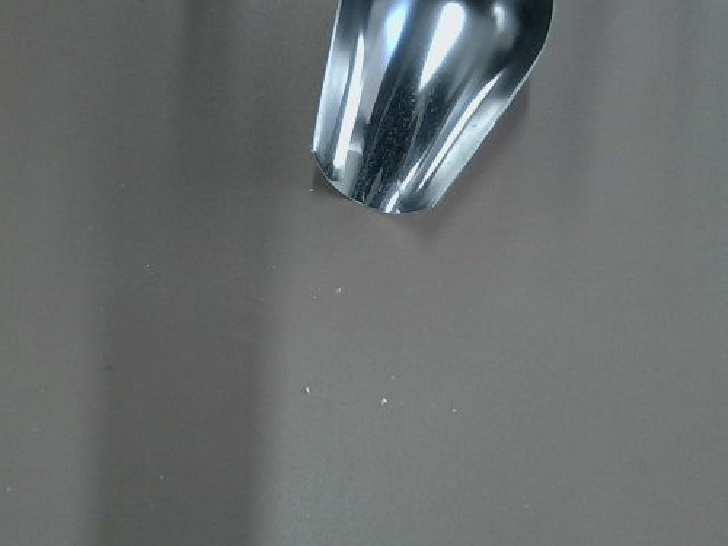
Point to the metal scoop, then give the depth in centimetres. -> (433, 64), 32 cm
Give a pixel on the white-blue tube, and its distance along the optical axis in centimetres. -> This photo doesn't show any white-blue tube.
